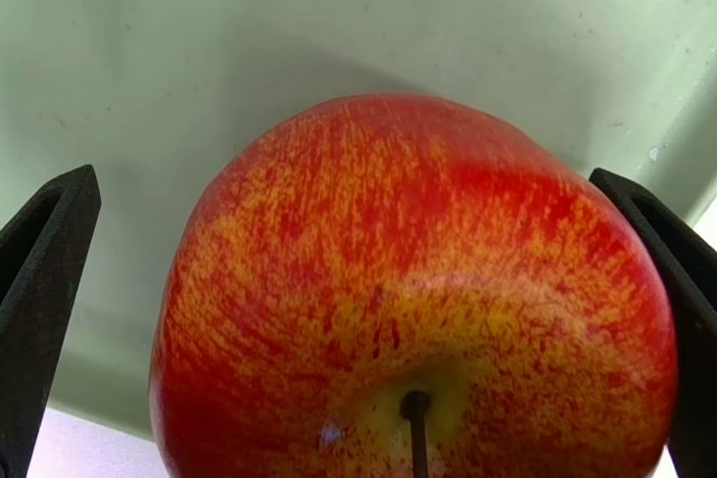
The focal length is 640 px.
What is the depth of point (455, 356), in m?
0.077
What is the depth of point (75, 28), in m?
0.128
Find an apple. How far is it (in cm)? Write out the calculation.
Pixel: (409, 332)
Edges: (158, 322), (674, 330)
Apparent size = √((674 - 158)² + (330 - 322)²) = 516 px
Actual size ≈ 6.5 cm
Depth = focal length · actual size / apparent size = 640 · 6.5 / 516 = 8.1 cm
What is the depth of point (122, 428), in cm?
15.7
